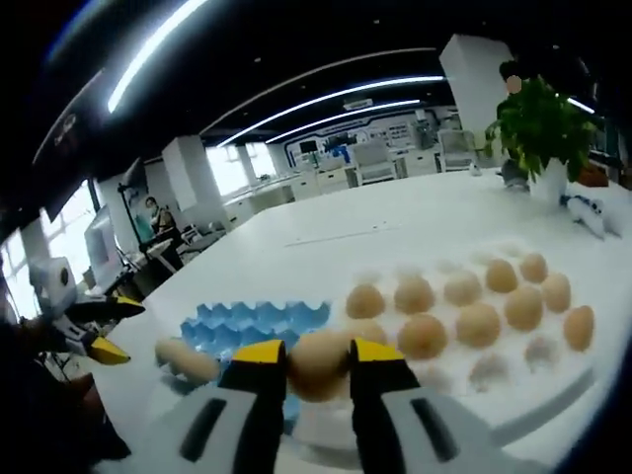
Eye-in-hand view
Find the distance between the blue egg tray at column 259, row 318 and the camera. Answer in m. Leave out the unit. 0.251
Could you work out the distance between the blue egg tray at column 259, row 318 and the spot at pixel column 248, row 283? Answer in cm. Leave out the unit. 17.1
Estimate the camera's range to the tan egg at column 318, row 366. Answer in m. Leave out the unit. 0.093
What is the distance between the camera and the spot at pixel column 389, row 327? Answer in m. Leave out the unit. 0.171
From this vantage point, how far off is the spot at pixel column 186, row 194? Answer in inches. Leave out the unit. 143.5
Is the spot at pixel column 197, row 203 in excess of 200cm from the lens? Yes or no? yes
